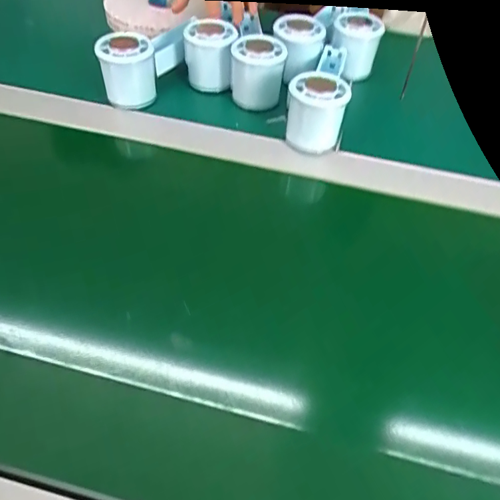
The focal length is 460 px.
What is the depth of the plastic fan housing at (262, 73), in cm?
48.7
